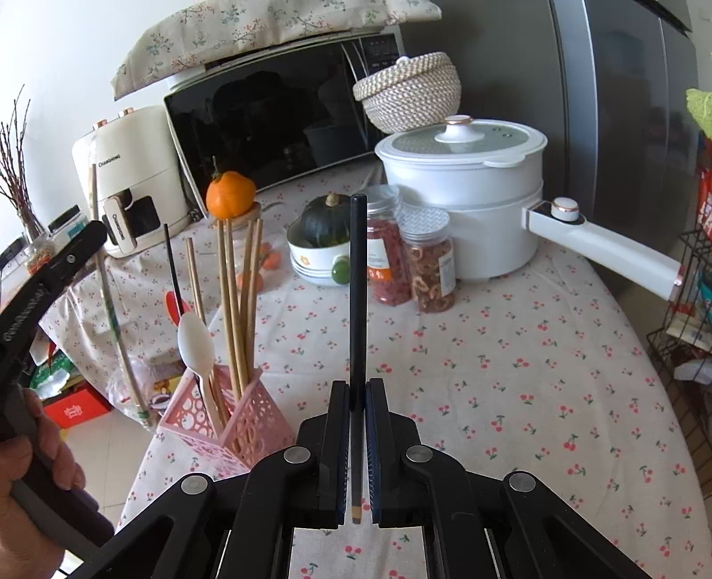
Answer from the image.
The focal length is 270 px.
[request] Guess how far the white spoon at pixel (196, 345) is from the lens. Use inches.
[reply] 9.7 inches
[request] Is the orange at pixel (230, 195) less than 23 inches out from the lens? (yes/no)
[reply] yes
[request] Of the squash at pixel (325, 241) and the white pot at pixel (467, 178), which has the smaller depth?
[reply] the white pot
[request] How far away does the pink utensil holder at pixel (249, 428) sit from the point where this was shot in inches?
[reply] 9.6 inches
[request] Tell me the distance from the viewpoint to the spot at (592, 219). Use inches.
[reply] 19.0 inches
[request] Give the 3D distance separating the pink utensil holder at pixel (249, 428) and the white pot at pixel (467, 178). Use inches.
[reply] 12.9 inches
